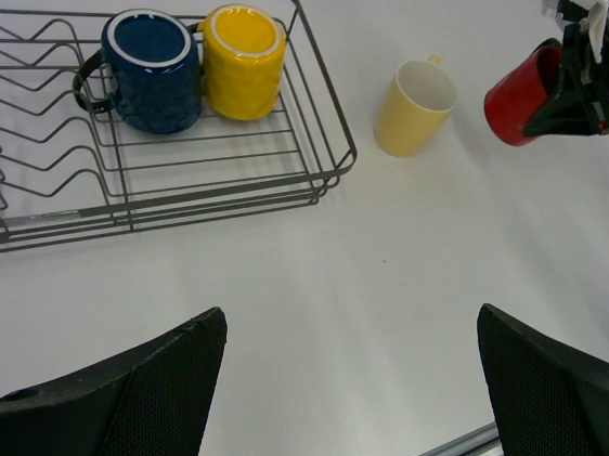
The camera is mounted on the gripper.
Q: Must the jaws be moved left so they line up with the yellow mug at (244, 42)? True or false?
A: true
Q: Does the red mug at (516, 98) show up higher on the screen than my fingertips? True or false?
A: true
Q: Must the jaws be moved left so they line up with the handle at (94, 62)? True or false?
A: true
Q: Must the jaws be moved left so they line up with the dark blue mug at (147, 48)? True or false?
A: true
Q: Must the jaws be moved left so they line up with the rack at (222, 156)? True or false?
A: true
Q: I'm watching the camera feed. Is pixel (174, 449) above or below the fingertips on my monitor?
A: below
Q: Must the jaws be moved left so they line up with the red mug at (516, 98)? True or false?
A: false
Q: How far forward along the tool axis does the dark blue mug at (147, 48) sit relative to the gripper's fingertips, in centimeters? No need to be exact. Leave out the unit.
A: 31
